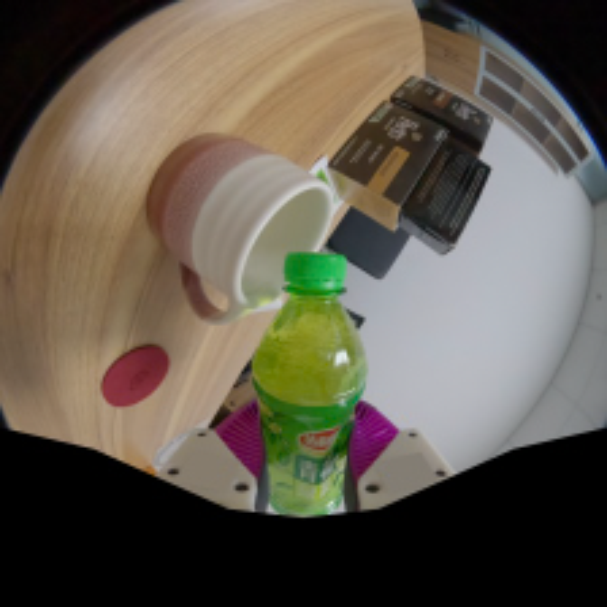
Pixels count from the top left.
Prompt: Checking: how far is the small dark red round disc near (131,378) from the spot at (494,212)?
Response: 73.6 inches

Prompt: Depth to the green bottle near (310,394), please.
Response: 3.4 inches

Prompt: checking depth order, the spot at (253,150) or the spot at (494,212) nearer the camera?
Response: the spot at (253,150)

